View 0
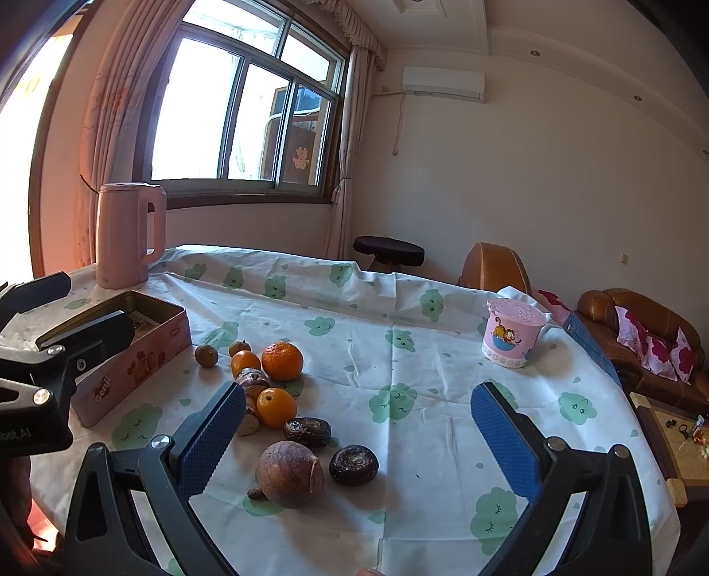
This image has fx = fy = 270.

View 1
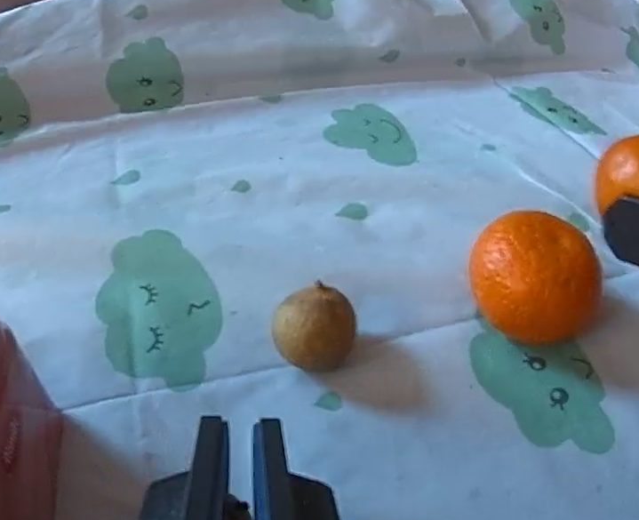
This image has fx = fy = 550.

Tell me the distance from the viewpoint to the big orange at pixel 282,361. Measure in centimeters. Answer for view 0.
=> 27.0 centimetres
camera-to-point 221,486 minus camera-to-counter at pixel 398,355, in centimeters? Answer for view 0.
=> -21.2 centimetres
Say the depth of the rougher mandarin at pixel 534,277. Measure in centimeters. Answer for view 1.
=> 15.2 centimetres
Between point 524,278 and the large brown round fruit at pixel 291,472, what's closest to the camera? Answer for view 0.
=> the large brown round fruit at pixel 291,472
